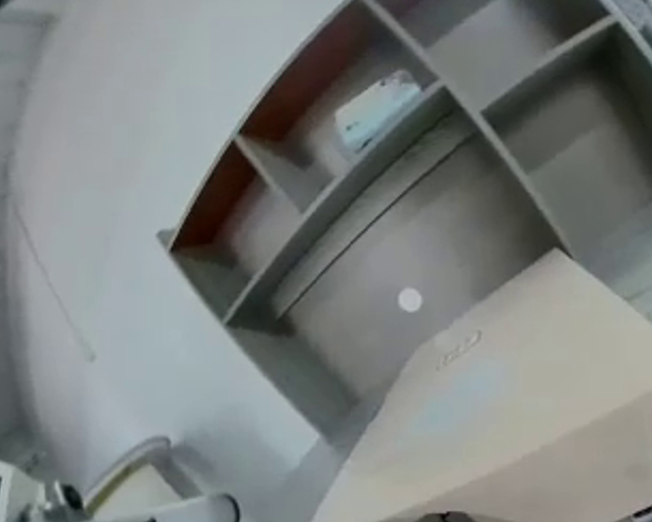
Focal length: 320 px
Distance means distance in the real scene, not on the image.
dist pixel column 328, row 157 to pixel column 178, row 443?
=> 1.224 m
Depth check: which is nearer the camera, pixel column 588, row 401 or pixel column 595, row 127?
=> pixel column 588, row 401
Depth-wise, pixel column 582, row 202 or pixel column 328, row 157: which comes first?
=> pixel column 582, row 202
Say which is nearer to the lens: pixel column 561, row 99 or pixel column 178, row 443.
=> pixel column 561, row 99
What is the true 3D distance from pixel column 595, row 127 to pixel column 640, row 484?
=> 0.588 m
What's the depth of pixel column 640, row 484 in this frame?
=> 0.058 m
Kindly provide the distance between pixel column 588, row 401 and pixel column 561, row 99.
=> 0.578 m
